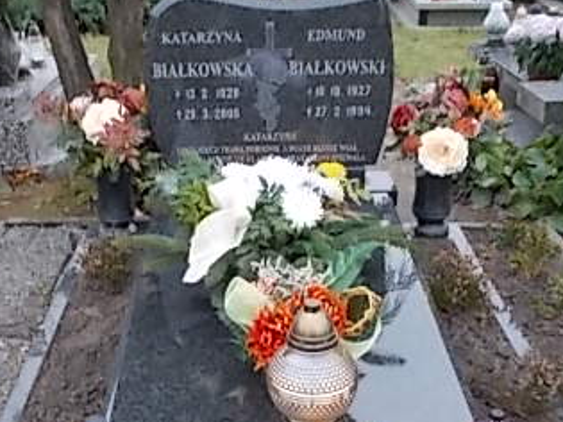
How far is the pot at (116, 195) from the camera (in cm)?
317.1
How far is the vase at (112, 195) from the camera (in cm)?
317.1
